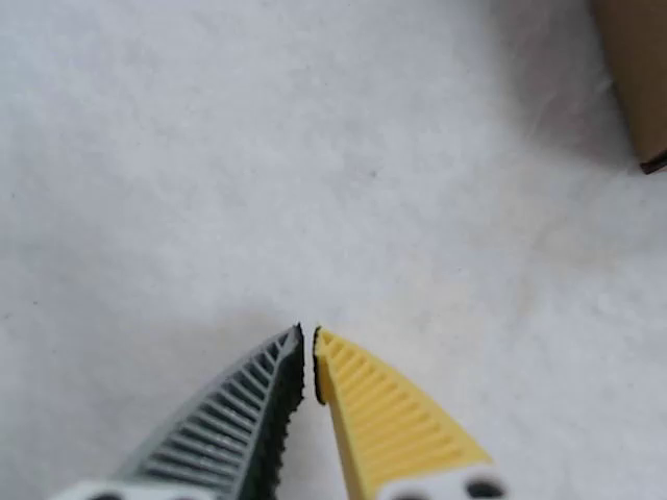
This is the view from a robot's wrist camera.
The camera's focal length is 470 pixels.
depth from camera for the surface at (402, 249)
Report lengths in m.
About 0.157 m.
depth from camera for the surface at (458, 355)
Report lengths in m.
About 0.151 m.
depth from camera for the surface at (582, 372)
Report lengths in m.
About 0.148 m.
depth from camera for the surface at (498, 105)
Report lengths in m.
About 0.162 m.
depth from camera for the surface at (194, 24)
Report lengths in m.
About 0.177 m.
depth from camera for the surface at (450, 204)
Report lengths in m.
About 0.158 m.
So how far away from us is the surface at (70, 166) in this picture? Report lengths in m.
About 0.170 m.
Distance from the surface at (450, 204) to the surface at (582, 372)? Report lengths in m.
About 0.067 m.
